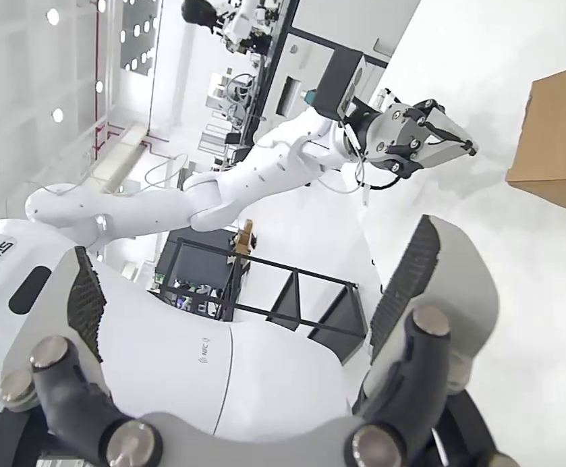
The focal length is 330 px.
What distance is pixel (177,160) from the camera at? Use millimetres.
6509 mm.
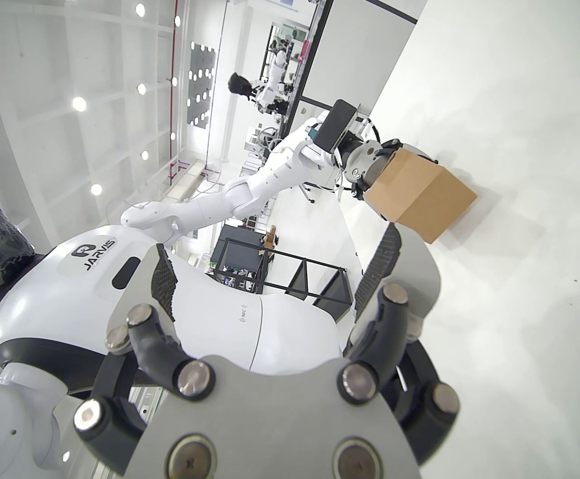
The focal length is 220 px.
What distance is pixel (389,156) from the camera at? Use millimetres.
330 mm.
